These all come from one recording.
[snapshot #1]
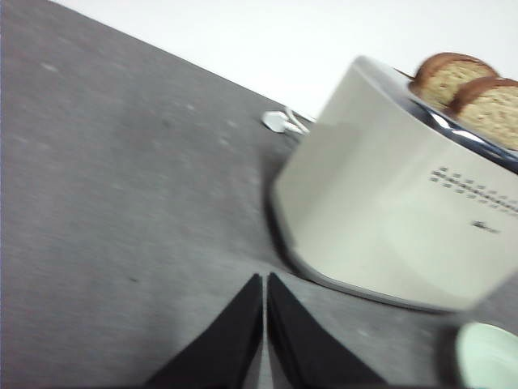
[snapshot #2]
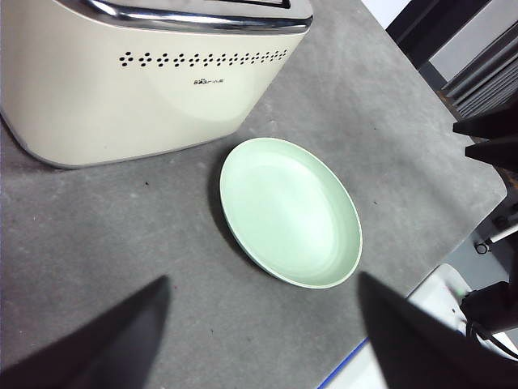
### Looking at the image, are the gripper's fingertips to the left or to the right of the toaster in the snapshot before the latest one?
Left.

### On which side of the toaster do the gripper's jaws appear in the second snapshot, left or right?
Right.

